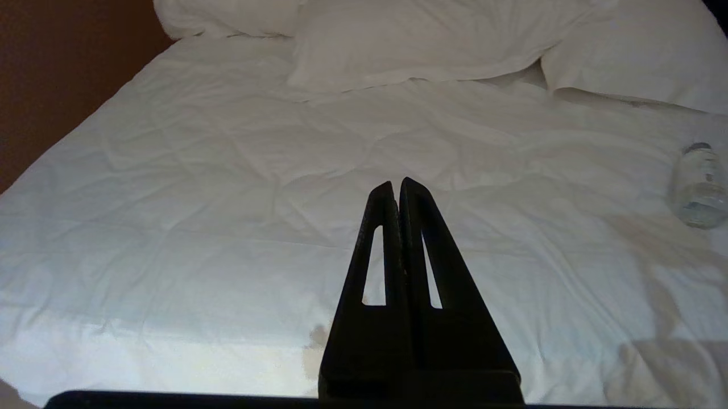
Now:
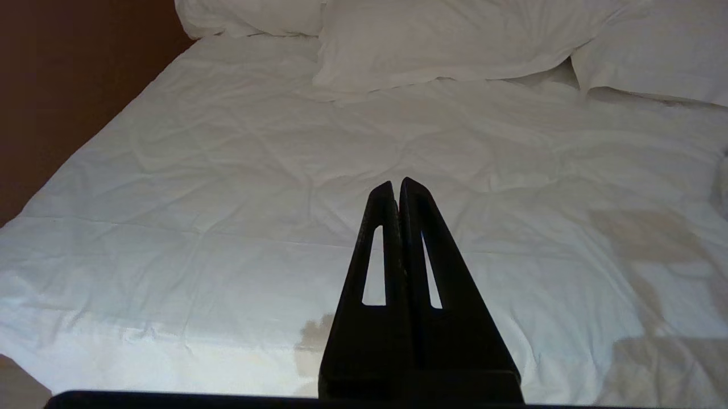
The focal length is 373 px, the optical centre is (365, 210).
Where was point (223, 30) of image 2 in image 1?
[202, 31]
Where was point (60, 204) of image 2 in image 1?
[26, 203]
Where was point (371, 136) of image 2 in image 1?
[341, 136]
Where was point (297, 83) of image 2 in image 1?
[272, 83]
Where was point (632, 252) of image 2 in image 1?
[586, 249]
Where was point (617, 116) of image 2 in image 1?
[583, 116]
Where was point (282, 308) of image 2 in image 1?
[240, 304]
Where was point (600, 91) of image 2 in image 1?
[567, 92]
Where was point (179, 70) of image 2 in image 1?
[156, 70]
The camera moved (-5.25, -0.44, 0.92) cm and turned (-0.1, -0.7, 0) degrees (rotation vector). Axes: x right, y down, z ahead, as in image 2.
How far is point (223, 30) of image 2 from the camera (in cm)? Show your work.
In image 1: (202, 31)
Lens distortion: small
Corrected for the turn = (202, 31) rotated by (0.1, 0.7, 0) degrees = (207, 31)
Parallax in x = 207 - 223 = -16 px
Pixels from centre = 207 - 365 = -158 px
Depth = (focal length · move right - pixels from centre · move ahead) / parallax = (373 · (-5.25) - (-158) · 0.92) / (-16) = (-1958.25 - (-145.36)) / (-16) = -1812.89 / (-16) = 113.3 cm
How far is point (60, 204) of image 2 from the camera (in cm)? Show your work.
In image 1: (26, 203)
Lens distortion: small
Corrected for the turn = (26, 203) rotated by (0.1, 0.7, 0) degrees = (34, 202)
Parallax in x = 34 - 60 = -26 px
Pixels from centre = 34 - 365 = -331 px
Depth = (focal length · move right - pixels from centre · move ahead) / parallax = (373 · (-5.25) - (-331) · 0.92) / (-26) = (-1958.25 - (-304.52)) / (-26) = -1653.73 / (-26) = 63.6 cm
